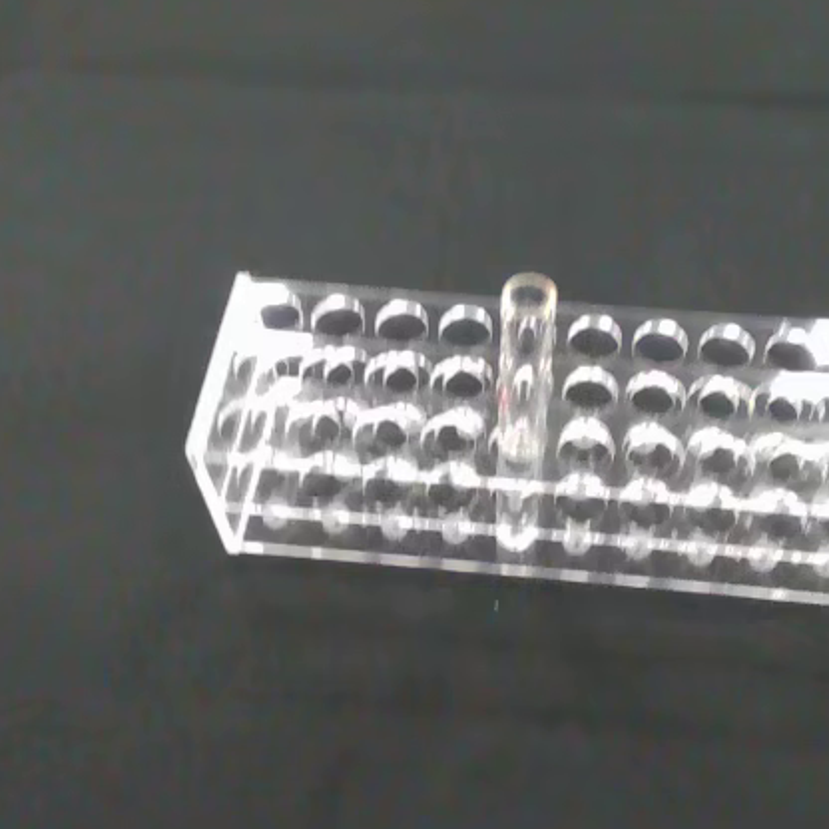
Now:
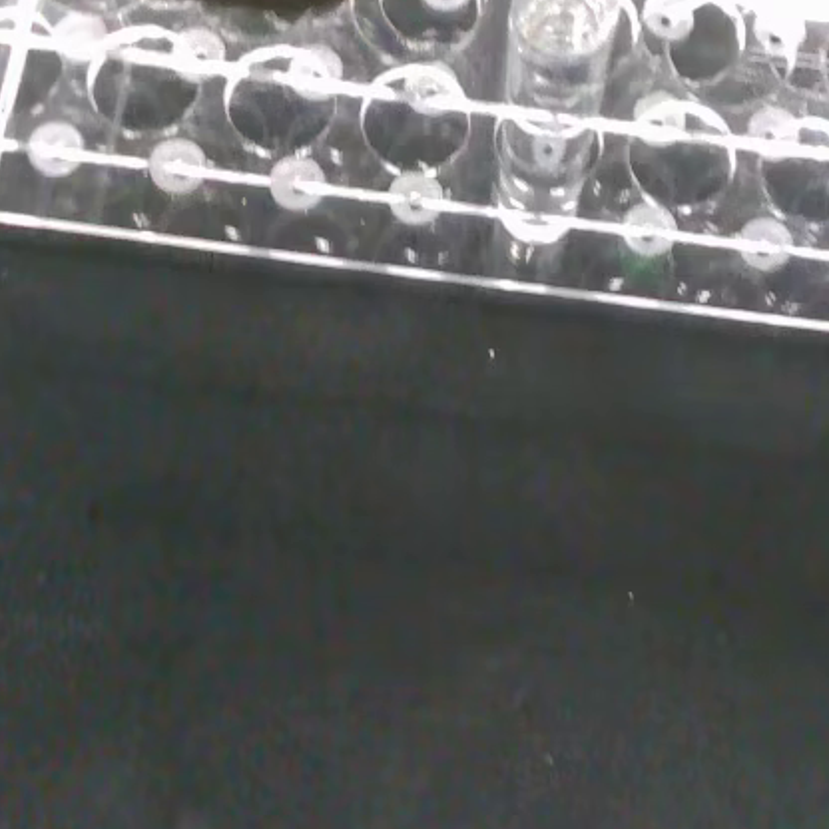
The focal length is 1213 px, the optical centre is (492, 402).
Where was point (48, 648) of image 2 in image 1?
[270, 763]
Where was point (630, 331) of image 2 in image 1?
[570, 592]
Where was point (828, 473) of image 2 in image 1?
[678, 663]
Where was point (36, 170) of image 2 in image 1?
[266, 525]
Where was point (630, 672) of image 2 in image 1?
[573, 771]
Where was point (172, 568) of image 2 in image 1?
[332, 721]
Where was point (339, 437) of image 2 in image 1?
[417, 652]
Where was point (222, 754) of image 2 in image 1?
[358, 815]
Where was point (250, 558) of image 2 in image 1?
[372, 715]
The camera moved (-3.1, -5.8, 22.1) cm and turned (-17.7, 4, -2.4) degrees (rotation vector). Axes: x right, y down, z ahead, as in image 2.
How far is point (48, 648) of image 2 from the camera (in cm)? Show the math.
Same point in image 1: (270, 763)
Lens distortion: small
Corrected for the turn = (270, 763) rotated by (17.7, -4, 2.4) degrees = (185, 370)
Parallax in y = 370 − 648 = -278 px
Pixels from centre = 370 − 402 = -32 px
Depth = (focal length × move down − pixels from centre × move ahead) / parallax = (1213 × (-5.8) − (-32) × 22.1) / (-278) = (-7035.4 − (-707.2)) / (-278) = -6328.2 / (-278) = 22.8 cm
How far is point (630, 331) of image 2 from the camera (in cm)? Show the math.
Same point in image 1: (570, 592)
Lens distortion: small
Corrected for the turn = (570, 592) rotated by (17.7, -4, 2.4) degrees = (484, 216)
Parallax in x = 484 − 630 = -146 px
Pixels from centre = 484 − 492 = -8 px
Depth = (focal length × move right − pixels from centre × move ahead) / parallax = (1213 × (-3.1) − (-8) × 22.1) / (-146) = (-3760.3 − (-176.8)) / (-146) = -3583.5 / (-146) = 24.5 cm
